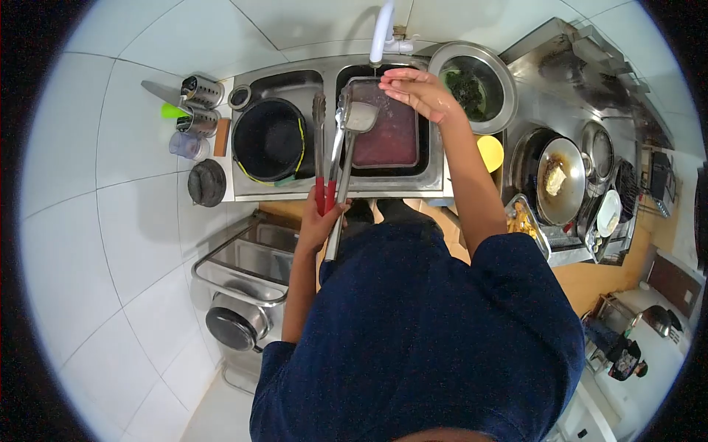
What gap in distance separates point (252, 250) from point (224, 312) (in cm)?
50.3

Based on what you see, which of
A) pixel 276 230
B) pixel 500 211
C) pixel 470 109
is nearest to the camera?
pixel 500 211

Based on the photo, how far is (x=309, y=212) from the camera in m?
0.464

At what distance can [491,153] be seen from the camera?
58.8 centimetres

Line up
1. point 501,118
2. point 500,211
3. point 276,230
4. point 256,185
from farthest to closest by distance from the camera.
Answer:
point 276,230 > point 256,185 > point 501,118 > point 500,211

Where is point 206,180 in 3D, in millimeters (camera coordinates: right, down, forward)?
(-610, -153, 696)

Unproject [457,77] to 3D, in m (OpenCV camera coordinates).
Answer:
(0.316, -0.500, 0.632)

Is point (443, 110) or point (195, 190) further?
point (195, 190)

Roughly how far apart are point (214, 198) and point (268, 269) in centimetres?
57.9

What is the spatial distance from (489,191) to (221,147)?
0.865 meters

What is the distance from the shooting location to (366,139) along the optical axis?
2.574 ft

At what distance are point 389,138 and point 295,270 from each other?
0.567 metres

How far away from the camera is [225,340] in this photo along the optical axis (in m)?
0.695

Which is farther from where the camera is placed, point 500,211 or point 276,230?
point 276,230

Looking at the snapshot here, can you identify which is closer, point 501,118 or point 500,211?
point 500,211

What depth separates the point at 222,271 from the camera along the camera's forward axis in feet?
2.739

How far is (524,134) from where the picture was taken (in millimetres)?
657

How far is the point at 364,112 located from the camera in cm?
67.4

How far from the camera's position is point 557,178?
2.095 ft

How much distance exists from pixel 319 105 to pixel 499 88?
0.673 metres

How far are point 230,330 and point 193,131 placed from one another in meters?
0.763

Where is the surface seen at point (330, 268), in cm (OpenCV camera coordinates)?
(-7.2, 9.5, 43.6)

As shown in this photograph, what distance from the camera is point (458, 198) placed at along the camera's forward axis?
1.297ft
